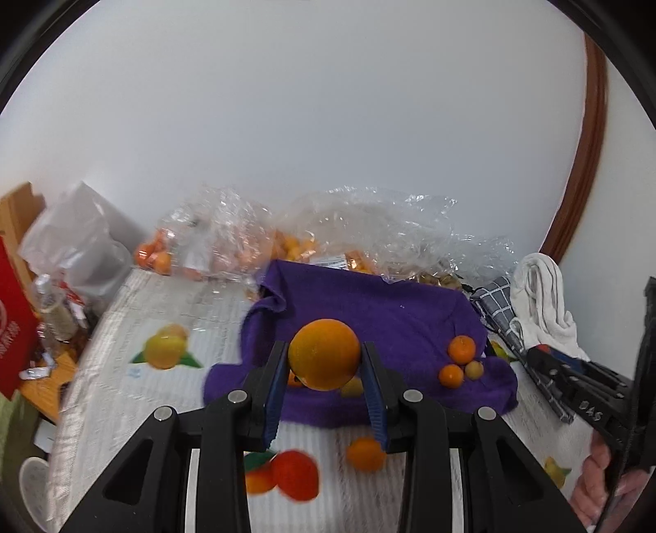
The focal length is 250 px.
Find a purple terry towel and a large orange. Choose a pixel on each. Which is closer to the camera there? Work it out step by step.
Purple terry towel: at (411, 321), depth ≈ 35.8 cm
Large orange: at (324, 350), depth ≈ 10.6 cm
Comparison: 10.6 < 35.8
Answer: large orange
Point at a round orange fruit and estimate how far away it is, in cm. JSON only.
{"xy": [461, 350], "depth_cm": 29.4}
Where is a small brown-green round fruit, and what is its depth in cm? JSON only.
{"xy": [474, 369], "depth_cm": 27.9}
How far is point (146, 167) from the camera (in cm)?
35.3
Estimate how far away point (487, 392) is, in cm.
23.6
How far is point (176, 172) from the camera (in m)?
0.369
